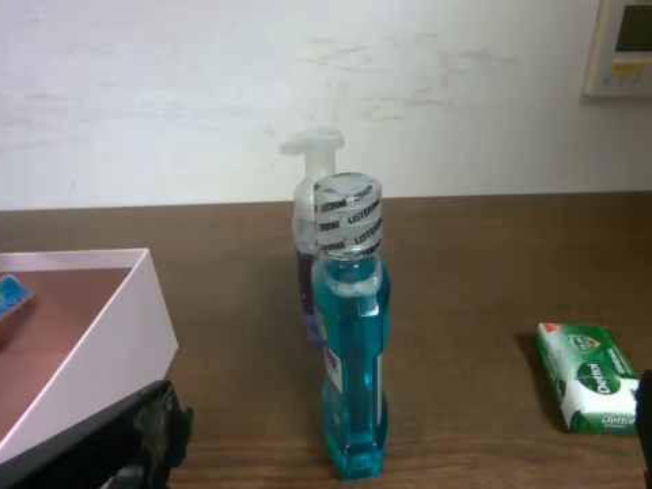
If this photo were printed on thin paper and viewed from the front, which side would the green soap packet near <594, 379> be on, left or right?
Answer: right
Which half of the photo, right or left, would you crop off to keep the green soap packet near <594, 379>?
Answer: left
